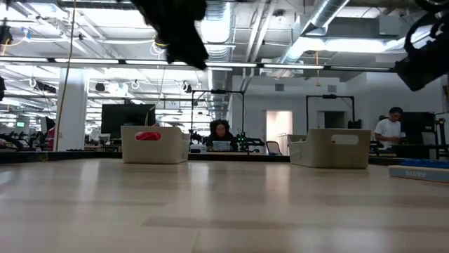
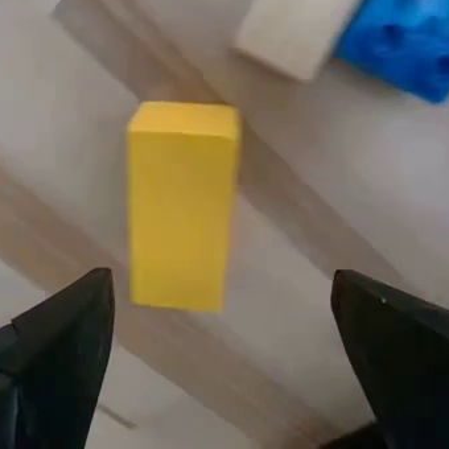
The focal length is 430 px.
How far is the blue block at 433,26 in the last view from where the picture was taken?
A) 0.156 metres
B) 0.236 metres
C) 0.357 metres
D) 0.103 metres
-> D
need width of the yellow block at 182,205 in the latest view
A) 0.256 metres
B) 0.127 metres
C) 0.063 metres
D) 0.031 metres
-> D
